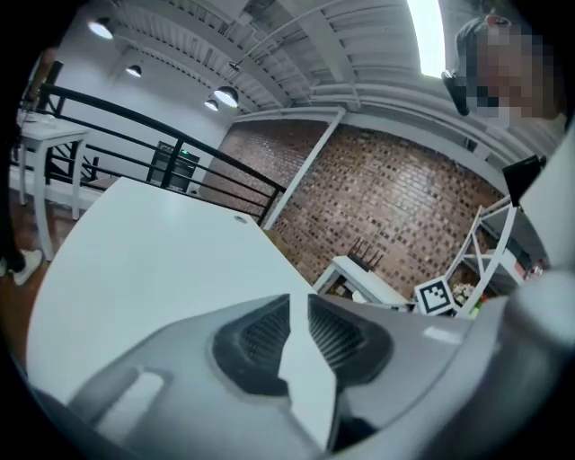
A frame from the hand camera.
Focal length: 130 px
### i need the depth for the spot at pixel (207, 225)
0.39 meters

### distance from the spot at pixel (204, 231) to the spot at pixel (286, 221)?
1.61 meters

### Tell me which of the spot at pixel (204, 231) and the spot at pixel (335, 139) sits nearer to the lens.
the spot at pixel (204, 231)

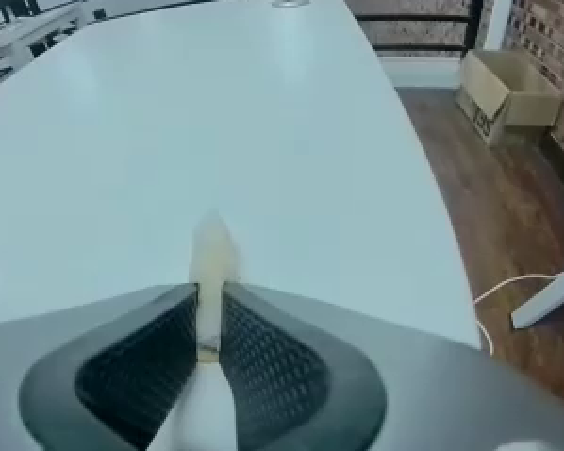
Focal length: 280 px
### i need the depth for the spot at pixel (195, 8)
0.41 meters

### distance from the spot at pixel (259, 6) to the spot at pixel (68, 48)?
0.38 meters

### Tell me which of the spot at pixel (42, 112) and the spot at pixel (259, 6) sits nearer to the lens.
the spot at pixel (42, 112)

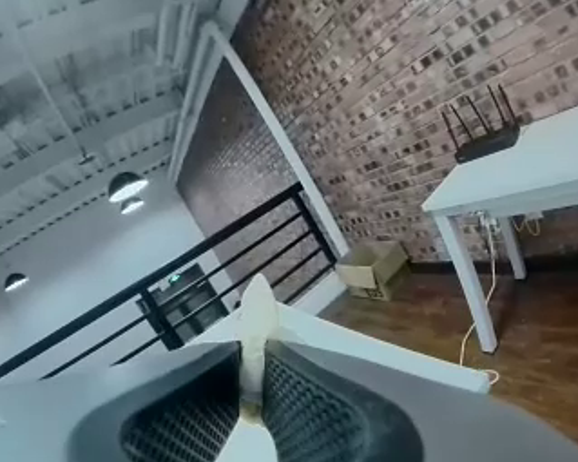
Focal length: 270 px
### i need the depth for the brick wall at (459, 26)
0.85 meters

### distance from the spot at pixel (144, 120) to the brick wall at (459, 26)?
3.21 meters

### Tell me which of the spot at pixel (249, 67) and the spot at pixel (165, 24) sits nearer to the lens.
the spot at pixel (165, 24)

